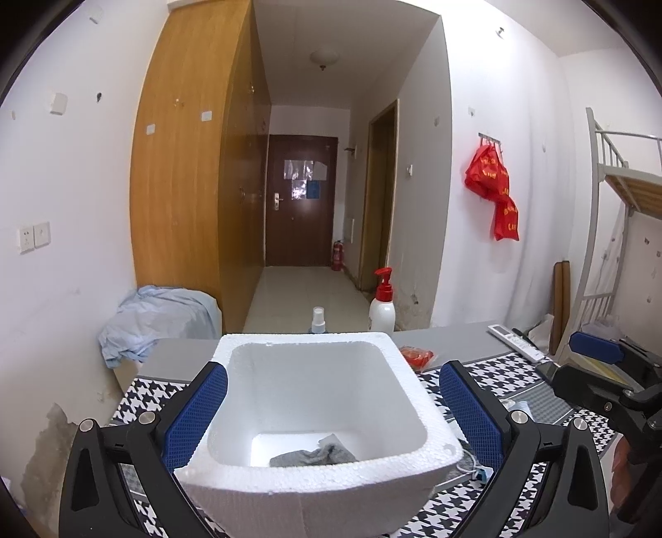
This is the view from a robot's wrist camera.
the depth at the point at (x=294, y=140)? A rough figure will do.
3.3m

The point at (x=456, y=304) is it farther from camera than the point at (x=276, y=166)?
nope

Quick one: depth of the point at (x=225, y=92)? A rough figure will do.
1.0m

I want to know how far the point at (x=487, y=295) is from the camera. A rough figure will do.
1.6m

Not the pixel distance, the real one: how far is the point at (x=276, y=166) from the point at (x=269, y=455)? A rough figure will do.
3.8m

Which one's further back, the point at (x=269, y=455) or the point at (x=130, y=325)?
the point at (x=130, y=325)

